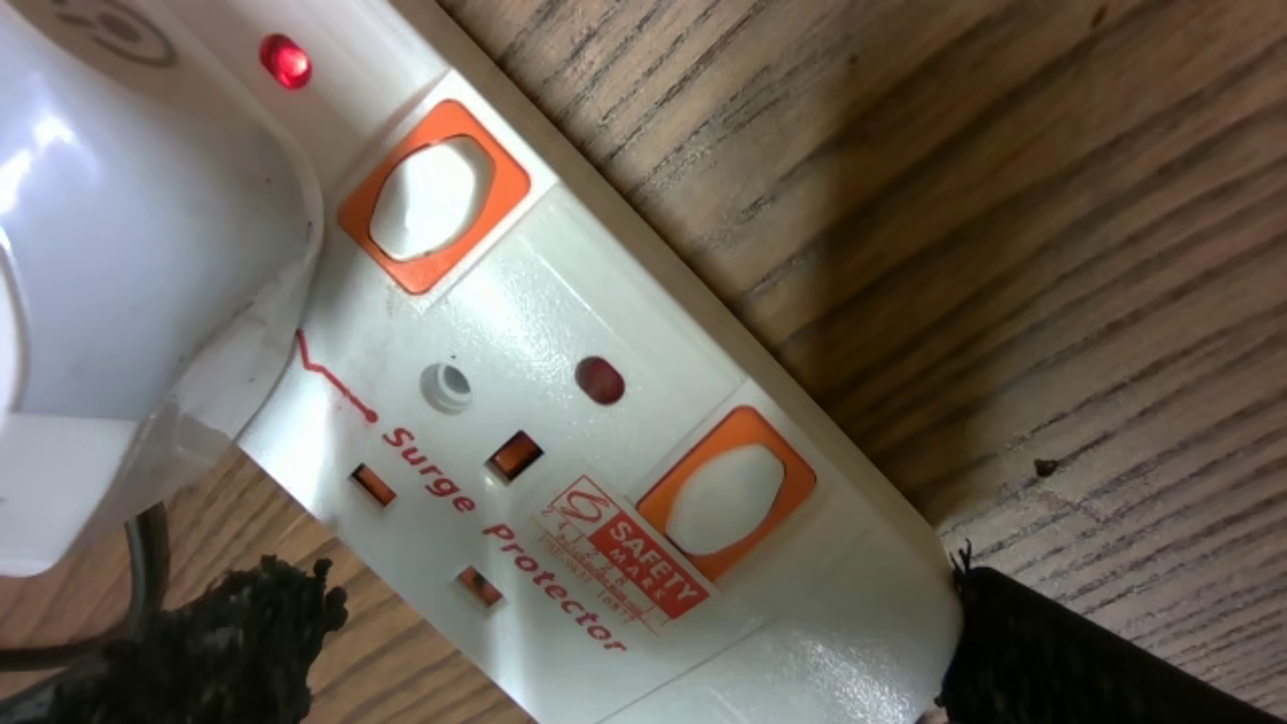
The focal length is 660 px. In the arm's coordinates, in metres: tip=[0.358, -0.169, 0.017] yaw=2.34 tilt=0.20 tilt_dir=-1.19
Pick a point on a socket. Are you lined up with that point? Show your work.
Socket: pixel (606, 463)
Spot straight below the gripper: (636, 598)
Offset right in the picture ~ -0.005 m
Offset up in the picture ~ 0.021 m
Picture right, in the arm's axes = (cos(yaw), sin(yaw)) = (cos(2.34), sin(2.34)) = (-0.696, 0.718)
Picture up, in the arm's axes = (-sin(yaw), cos(yaw)) = (-0.718, -0.696)
Move = offset right * picture right + offset up * picture up = -0.005 * (-0.696, 0.718) + 0.021 * (-0.718, -0.696) = (-0.012, -0.018) m
New position = tip + move = (0.358, -0.169) + (-0.012, -0.018) = (0.346, -0.187) m
Length of the move = sqrt((-0.012)**2 + (-0.018)**2) = 0.022 m
Lined up (within 0.02 m)? 0.022 >= 0.02, so no
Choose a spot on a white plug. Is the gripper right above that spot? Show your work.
White plug: pixel (121, 302)
Spot straight below the gripper: (636, 598)
Offset right in the picture ~ -0.041 m
Offset up in the picture ~ 0.050 m
Picture right, in the arm's axes = (cos(yaw), sin(yaw)) = (cos(2.34), sin(2.34)) = (-0.696, 0.718)
Picture up, in the arm's axes = (-sin(yaw), cos(yaw)) = (-0.718, -0.696)
Move = offset right * picture right + offset up * picture up = -0.041 * (-0.696, 0.718) + 0.050 * (-0.718, -0.696) = (-0.007, -0.064) m
New position = tip + move = (0.358, -0.169) + (-0.007, -0.064) = (0.351, -0.233) m
Length of the move = sqrt((-0.007)**2 + (-0.064)**2) = 0.064 m
Lined up (within 0.02 m)? 0.064 >= 0.02, so no
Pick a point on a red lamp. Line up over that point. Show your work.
Red lamp: pixel (288, 63)
Spot straight below the gripper: (636, 598)
Offset right in the picture ~ -0.044 m
Offset up in the picture ~ 0.072 m
Picture right, in the arm's axes = (cos(yaw), sin(yaw)) = (cos(2.34), sin(2.34)) = (-0.696, 0.718)
Picture up, in the arm's axes = (-sin(yaw), cos(yaw)) = (-0.718, -0.696)
Move = offset right * picture right + offset up * picture up = -0.044 * (-0.696, 0.718) + 0.072 * (-0.718, -0.696) = (-0.021, -0.082) m
New position = tip + move = (0.358, -0.169) + (-0.021, -0.082) = (0.337, -0.251) m
Length of the move = sqrt((-0.021)**2 + (-0.082)**2) = 0.085 m
Lined up to begin with (within 0.02 m)? 0.085 >= 0.02, so no
